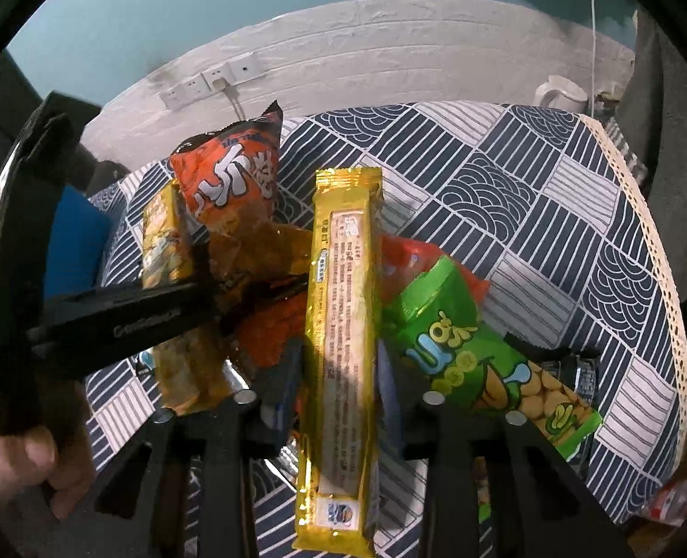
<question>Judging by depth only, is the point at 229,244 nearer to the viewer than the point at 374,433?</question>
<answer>No.</answer>
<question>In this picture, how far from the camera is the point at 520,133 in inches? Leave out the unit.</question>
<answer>8.3</answer>
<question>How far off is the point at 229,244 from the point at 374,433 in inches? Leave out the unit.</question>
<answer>5.0</answer>
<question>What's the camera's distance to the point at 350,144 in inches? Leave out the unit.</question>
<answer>9.3</answer>
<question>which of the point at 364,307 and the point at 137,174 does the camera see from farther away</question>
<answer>point at 137,174</answer>
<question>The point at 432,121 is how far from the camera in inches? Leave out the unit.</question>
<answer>9.0</answer>
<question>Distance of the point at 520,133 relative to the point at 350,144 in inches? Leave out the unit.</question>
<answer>6.9</answer>
